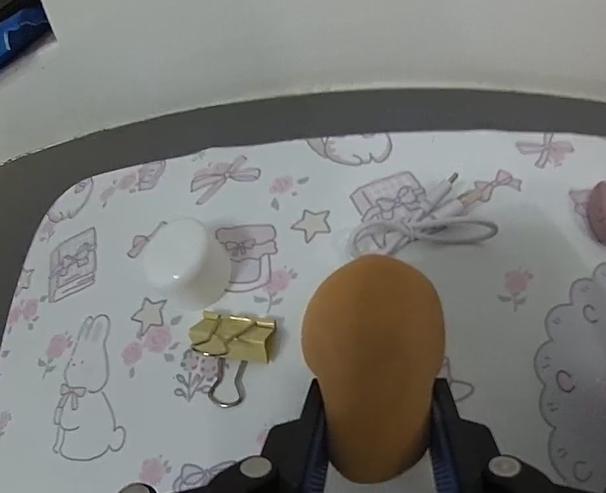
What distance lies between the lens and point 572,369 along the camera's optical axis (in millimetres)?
131

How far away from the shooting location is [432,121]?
8.79 inches

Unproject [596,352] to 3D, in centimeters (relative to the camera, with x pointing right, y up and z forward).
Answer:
(12.0, -4.3, 13.2)

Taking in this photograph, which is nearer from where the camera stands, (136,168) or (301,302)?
(301,302)

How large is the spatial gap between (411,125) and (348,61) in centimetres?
5.9

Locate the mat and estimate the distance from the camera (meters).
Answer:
[107,377], 0.162 meters

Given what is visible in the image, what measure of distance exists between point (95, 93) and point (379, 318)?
25.8cm

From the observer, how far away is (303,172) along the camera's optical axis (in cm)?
21.1

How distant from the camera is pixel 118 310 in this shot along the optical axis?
0.181m

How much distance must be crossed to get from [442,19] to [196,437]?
249 mm

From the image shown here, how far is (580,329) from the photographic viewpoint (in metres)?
0.139

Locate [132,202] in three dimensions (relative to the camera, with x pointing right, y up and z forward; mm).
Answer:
(-100, 27, 221)

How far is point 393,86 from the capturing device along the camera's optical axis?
0.247 meters

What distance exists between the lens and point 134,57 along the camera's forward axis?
229mm

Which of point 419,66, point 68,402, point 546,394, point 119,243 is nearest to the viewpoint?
point 546,394

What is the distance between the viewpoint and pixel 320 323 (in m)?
0.116

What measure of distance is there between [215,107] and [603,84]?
275 mm

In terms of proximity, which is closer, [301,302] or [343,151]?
[301,302]

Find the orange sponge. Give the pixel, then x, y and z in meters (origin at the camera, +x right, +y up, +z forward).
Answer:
[374,364], at (0.019, -0.031, 0.104)
